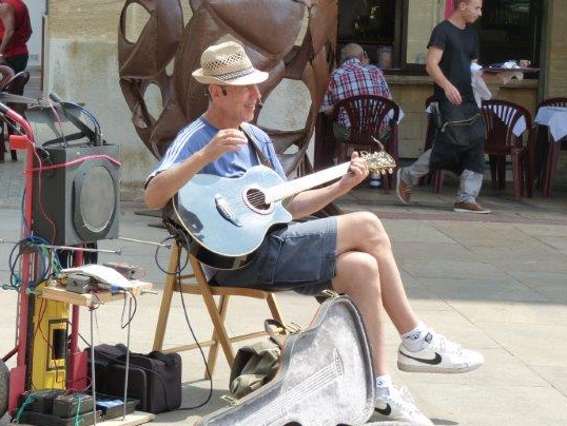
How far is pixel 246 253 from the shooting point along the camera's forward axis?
4.99m

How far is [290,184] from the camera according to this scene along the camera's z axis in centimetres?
520

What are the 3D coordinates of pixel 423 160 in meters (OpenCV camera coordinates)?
(1.14, -0.42, 11.20)

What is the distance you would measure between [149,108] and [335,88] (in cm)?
193

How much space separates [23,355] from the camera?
15.8 feet

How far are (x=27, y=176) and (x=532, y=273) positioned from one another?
4.56m

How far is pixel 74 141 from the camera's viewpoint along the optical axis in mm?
4966

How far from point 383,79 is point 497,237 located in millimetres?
2556

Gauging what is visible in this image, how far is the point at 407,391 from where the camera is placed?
201 inches

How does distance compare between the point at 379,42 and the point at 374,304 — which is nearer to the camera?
the point at 374,304

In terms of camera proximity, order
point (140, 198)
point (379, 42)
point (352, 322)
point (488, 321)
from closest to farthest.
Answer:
point (352, 322) < point (488, 321) < point (140, 198) < point (379, 42)

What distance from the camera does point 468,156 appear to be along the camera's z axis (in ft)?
36.2

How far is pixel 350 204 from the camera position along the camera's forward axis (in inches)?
449

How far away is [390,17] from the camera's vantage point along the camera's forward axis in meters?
14.6

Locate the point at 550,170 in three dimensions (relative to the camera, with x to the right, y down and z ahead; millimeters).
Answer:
(2391, -382, 12330)

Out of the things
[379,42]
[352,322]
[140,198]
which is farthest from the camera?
[379,42]

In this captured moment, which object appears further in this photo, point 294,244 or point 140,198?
point 140,198

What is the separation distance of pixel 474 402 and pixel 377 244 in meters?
0.86

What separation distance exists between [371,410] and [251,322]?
200 centimetres

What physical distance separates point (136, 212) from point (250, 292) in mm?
5028

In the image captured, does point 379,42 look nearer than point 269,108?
No

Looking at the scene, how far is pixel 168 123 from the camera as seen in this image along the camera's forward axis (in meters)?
9.01

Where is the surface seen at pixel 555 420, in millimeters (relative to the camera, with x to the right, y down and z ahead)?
(1050, 798, 5321)
